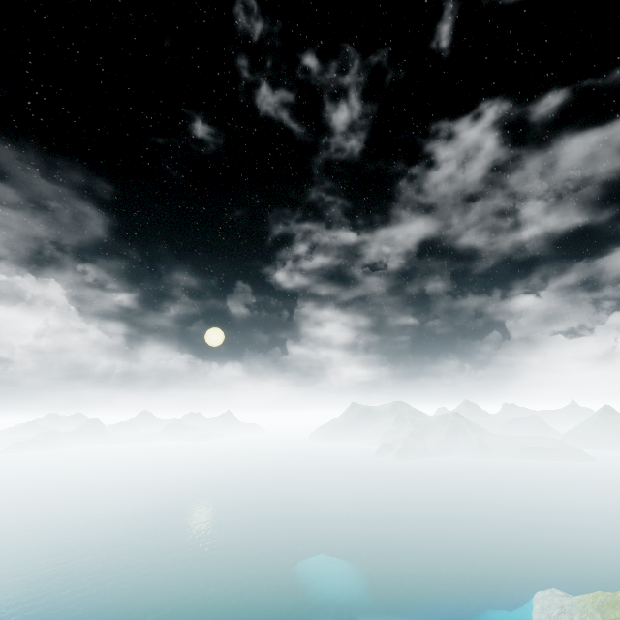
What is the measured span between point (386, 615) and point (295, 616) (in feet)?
71.2

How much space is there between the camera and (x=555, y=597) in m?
64.0

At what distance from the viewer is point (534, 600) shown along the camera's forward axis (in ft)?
222

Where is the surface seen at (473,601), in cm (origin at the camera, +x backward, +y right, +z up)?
(-7725, 4068, -7254)

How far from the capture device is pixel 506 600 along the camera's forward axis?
7662 centimetres

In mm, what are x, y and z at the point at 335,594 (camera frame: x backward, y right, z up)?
(-77500, 6418, -71082)

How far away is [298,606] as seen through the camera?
77562mm

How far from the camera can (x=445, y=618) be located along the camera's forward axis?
7100 centimetres

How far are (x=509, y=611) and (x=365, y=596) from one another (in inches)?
1244

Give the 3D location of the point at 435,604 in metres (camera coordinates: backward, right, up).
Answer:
(-77.19, 31.24, -73.45)

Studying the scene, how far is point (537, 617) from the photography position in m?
61.9

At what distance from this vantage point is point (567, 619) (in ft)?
188

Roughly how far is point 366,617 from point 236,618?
32.6 meters

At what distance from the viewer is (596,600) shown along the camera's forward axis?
2162 inches

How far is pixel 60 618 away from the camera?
76938 mm
